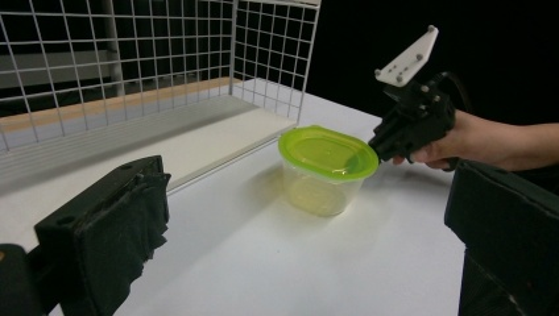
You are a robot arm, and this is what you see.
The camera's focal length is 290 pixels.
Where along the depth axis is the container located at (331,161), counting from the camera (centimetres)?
33 centimeters
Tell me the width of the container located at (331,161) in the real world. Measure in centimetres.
8 centimeters
